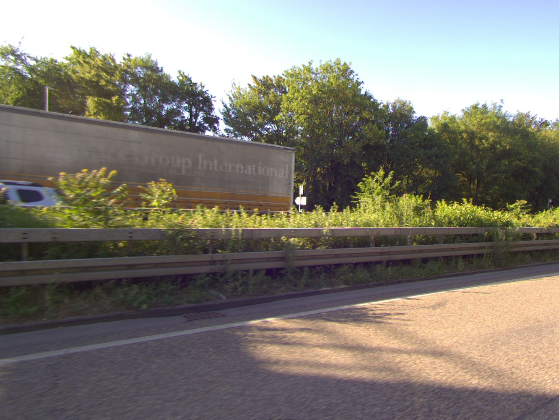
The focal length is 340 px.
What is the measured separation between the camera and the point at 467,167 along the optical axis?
136 ft

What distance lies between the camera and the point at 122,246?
5.56 meters

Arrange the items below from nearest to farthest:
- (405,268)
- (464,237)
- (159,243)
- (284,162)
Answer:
(159,243)
(405,268)
(464,237)
(284,162)

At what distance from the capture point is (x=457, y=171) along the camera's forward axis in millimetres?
47812

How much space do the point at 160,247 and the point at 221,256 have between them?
1034 millimetres

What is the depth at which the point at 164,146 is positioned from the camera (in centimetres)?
1303

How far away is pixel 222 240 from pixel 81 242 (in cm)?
227

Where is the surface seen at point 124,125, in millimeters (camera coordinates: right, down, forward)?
(-5486, -2869, 12344)

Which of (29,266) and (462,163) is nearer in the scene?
(29,266)

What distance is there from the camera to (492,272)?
29.5 feet

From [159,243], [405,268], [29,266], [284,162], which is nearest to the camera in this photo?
[29,266]

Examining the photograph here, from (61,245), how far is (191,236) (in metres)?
1.99

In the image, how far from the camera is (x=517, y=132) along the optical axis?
4276cm

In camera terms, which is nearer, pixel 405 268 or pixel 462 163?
pixel 405 268

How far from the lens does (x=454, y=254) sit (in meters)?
9.96

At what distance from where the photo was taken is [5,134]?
1068 cm

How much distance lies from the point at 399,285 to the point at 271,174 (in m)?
9.23

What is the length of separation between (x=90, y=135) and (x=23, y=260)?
8359mm

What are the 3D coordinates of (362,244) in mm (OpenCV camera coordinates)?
(2035, 805, 8336)

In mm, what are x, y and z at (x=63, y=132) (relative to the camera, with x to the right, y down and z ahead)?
(-7061, -2432, 11421)

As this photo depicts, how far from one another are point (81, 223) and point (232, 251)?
2465 millimetres

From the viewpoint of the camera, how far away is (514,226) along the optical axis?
34.0 feet
